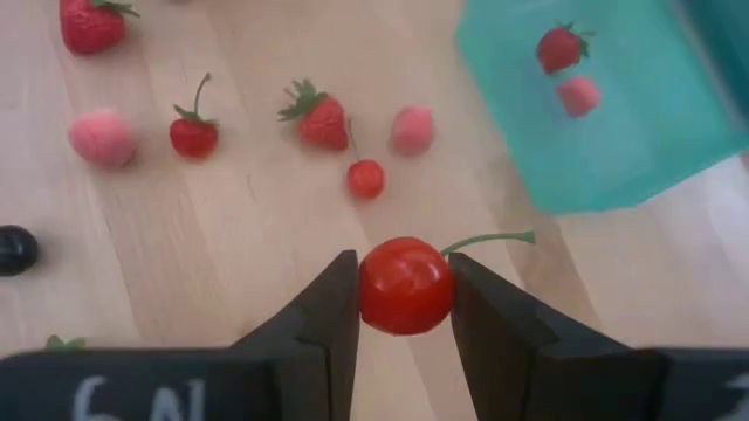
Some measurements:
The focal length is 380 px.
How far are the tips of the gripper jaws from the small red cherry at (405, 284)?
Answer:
Approximately 16 mm.
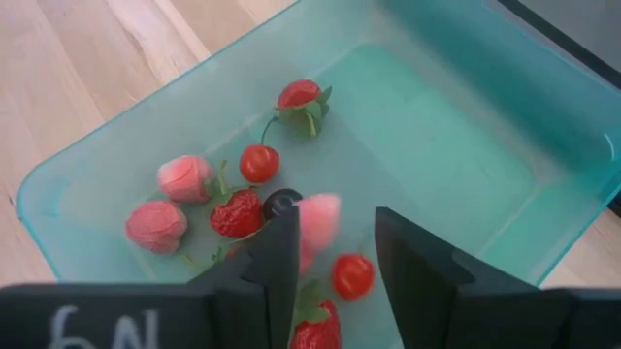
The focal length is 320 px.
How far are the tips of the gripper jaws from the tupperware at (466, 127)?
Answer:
Approximately 173 mm.
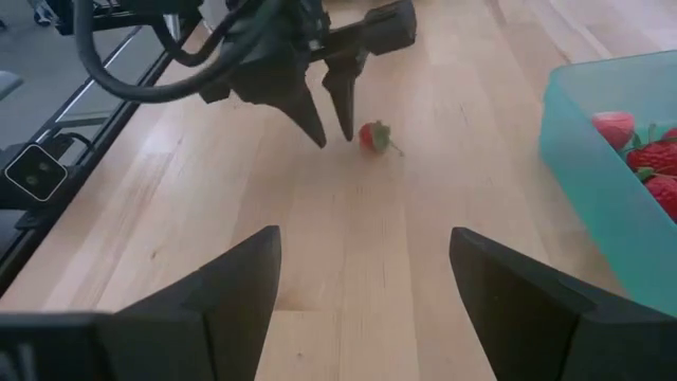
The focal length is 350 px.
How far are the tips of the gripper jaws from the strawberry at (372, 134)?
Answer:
Approximately 223 mm.
